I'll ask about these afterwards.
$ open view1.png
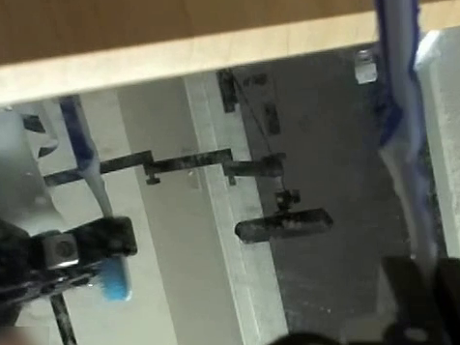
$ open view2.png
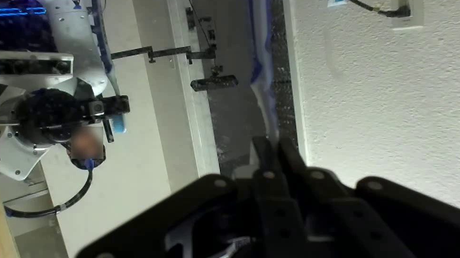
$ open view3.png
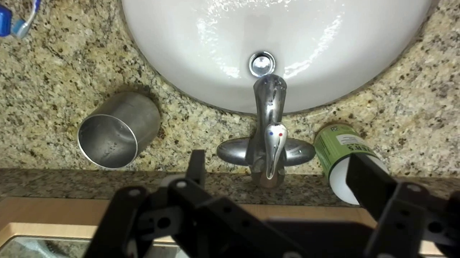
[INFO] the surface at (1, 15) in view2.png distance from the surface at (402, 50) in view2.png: 121.1 centimetres
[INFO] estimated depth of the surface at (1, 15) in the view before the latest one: 111.1 centimetres
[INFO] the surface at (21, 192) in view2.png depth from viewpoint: 228.9 centimetres
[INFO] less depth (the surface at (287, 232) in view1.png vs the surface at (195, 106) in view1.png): the surface at (287, 232) in view1.png
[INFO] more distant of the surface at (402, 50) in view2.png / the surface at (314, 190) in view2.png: the surface at (402, 50) in view2.png
